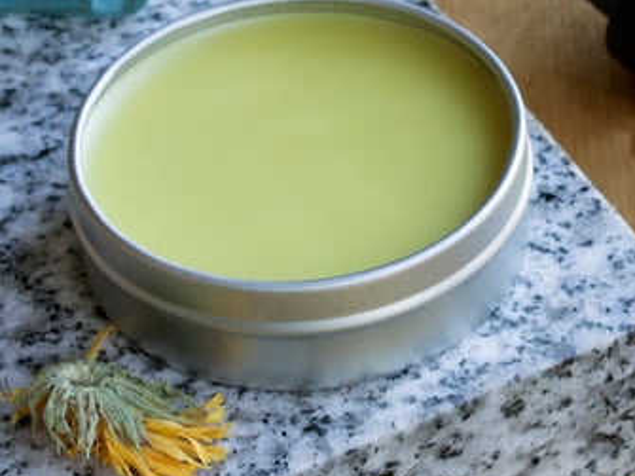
[request] Find the real distance, not the image one, between the metal tin of salve near (300, 188) and the round aluminum tin near (308, 306). Answer in meters. Digits only.
[reply] 0.029
